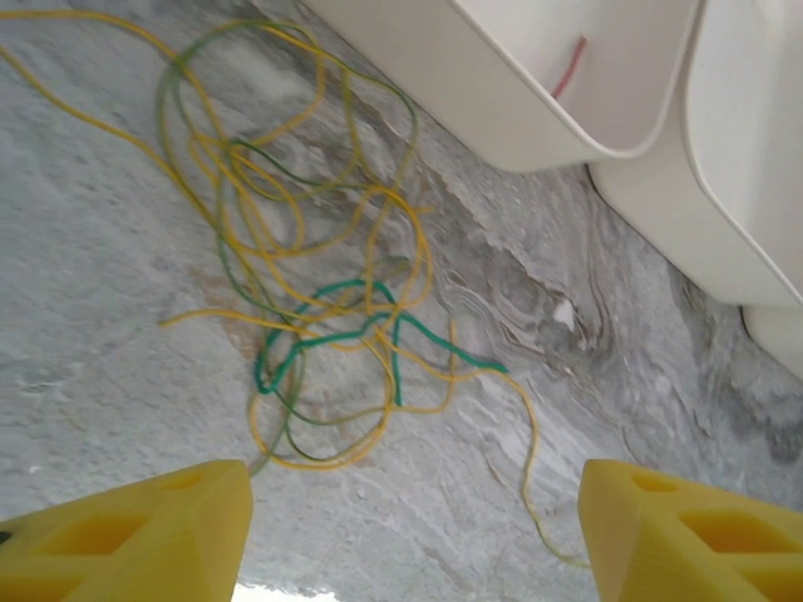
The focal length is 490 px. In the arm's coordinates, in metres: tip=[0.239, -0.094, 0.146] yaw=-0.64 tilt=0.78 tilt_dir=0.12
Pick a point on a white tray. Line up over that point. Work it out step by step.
White tray: pixel (481, 63)
Where the gripper would land: (227, 403)
Gap right in the image ≈ 0.079 m
Gap up in the image ≈ 0.137 m
Image right, in the arm's axes = (cos(yaw), sin(yaw)) = (cos(-0.64), sin(-0.64)) = (0.802, -0.597)
Image up, in the arm's axes = (-sin(yaw), cos(yaw)) = (0.597, 0.802)
Move = gap right × image right + gap up × image up = 0.079 × (0.802, -0.597) + 0.137 × (0.597, 0.802) = (0.145, 0.063) m
Goal = tip + move = (0.239, -0.094) + (0.145, 0.063) = (0.384, -0.031) m
Length of the move = √(0.145² + 0.063²) = 0.158 m
Already lined up (within 0.02 m)? 0.158 ≥ 0.02, so no
